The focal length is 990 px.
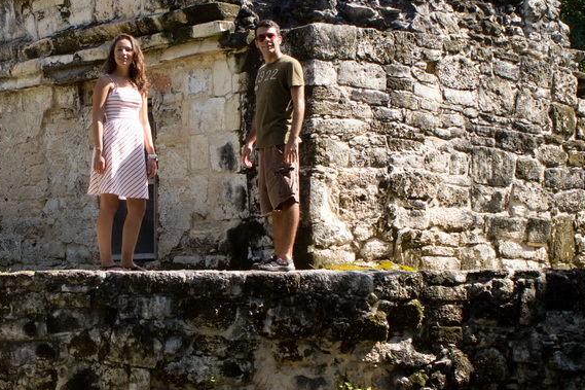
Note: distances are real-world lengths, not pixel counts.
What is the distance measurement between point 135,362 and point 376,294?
1372 mm

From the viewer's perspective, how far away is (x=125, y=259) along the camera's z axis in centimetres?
633

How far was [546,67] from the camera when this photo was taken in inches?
348

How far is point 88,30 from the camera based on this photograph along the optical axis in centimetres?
794

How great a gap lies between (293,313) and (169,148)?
2.75 metres

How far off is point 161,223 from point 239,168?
2.94 ft

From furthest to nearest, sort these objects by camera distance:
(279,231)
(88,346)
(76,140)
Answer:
1. (76,140)
2. (279,231)
3. (88,346)

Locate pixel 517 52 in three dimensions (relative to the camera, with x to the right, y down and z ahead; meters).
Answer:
(1.90, -1.21, 8.57)

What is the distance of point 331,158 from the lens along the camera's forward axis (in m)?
6.96

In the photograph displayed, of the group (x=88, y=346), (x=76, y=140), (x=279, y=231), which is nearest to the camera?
(x=88, y=346)

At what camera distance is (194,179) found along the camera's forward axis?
7545 mm

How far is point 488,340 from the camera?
587 cm

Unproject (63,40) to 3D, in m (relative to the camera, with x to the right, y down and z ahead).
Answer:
(-1.93, -1.30, 8.17)

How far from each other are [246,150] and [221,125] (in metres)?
0.84

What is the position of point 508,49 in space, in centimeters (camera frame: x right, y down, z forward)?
(181, -122, 849)

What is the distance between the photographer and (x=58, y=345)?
5.43 meters

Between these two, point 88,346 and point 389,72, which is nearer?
point 88,346

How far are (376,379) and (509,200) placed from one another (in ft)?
10.7

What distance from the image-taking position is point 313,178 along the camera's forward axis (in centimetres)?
686

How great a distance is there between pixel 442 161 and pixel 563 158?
1709 mm

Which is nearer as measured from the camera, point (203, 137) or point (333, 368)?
point (333, 368)

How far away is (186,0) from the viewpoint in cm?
742
